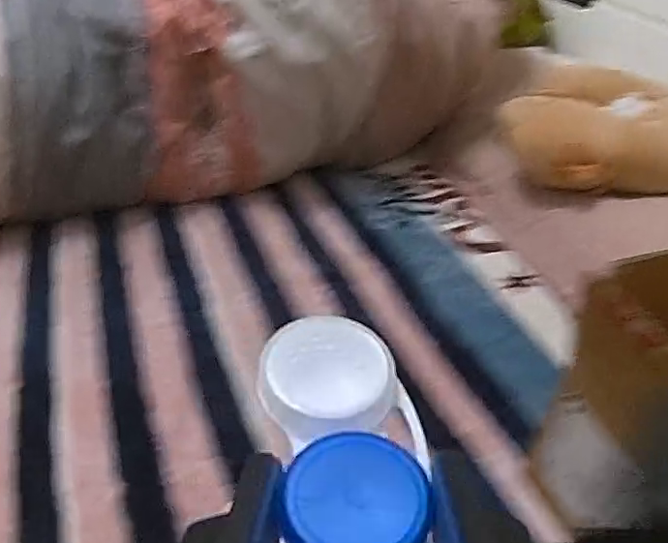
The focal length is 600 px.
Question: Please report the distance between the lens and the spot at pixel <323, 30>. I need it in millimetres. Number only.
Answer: 567

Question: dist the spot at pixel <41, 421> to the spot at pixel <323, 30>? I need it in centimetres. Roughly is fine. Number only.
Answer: 44

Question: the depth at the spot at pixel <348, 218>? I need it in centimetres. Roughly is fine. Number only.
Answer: 67

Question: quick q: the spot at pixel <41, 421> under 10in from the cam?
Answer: No

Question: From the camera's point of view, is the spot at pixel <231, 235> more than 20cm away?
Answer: Yes

